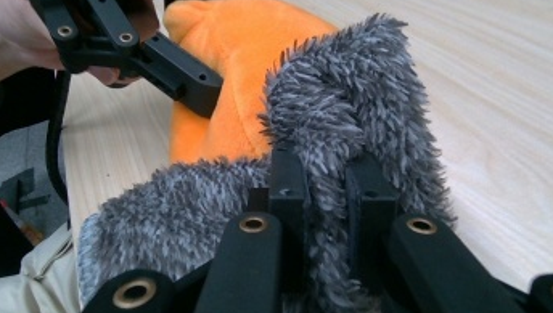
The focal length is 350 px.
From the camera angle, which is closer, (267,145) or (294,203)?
(294,203)

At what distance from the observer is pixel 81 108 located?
1.114ft

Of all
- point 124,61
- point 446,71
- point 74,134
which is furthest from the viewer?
point 74,134

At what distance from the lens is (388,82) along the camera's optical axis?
8.7 centimetres

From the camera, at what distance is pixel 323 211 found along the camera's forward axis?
0.082 m

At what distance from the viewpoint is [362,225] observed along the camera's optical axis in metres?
0.073

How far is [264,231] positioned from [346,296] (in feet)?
0.087

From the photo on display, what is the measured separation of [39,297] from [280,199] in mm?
322

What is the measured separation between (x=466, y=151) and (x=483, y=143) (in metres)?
0.013

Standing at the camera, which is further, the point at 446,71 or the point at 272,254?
the point at 446,71

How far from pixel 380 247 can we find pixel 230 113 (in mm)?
64

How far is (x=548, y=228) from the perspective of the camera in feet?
0.570

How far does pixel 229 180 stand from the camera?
3.80 inches

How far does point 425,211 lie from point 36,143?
1801 millimetres

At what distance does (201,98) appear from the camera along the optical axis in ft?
0.427

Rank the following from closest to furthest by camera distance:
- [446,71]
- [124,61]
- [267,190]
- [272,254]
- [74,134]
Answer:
[272,254]
[267,190]
[124,61]
[446,71]
[74,134]

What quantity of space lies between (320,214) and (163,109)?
25.9cm

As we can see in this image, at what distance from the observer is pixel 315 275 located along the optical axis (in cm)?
7.9

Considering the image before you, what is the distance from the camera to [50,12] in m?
0.138

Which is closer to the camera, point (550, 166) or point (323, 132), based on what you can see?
point (323, 132)

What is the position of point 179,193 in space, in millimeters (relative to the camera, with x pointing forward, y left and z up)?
(95, 26, -10)

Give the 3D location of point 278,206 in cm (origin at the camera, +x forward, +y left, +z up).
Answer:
(7.3, -0.1, -1.0)

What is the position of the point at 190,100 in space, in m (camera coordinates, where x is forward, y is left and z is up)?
(0.134, 0.033, 0.022)
